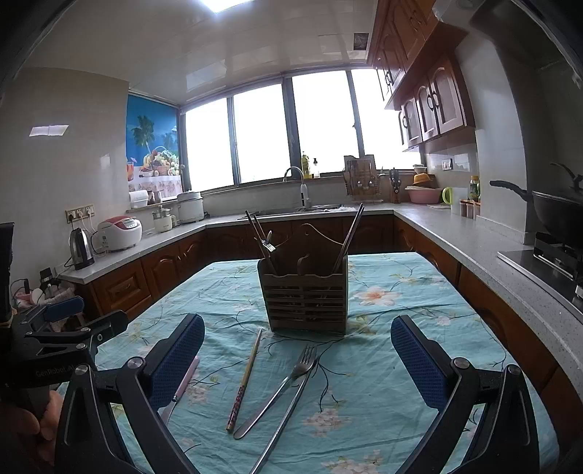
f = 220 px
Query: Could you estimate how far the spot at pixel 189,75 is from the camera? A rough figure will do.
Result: 1.5m
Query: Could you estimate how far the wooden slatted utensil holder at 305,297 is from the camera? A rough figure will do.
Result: 0.4m
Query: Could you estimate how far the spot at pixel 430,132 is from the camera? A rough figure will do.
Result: 1.1m
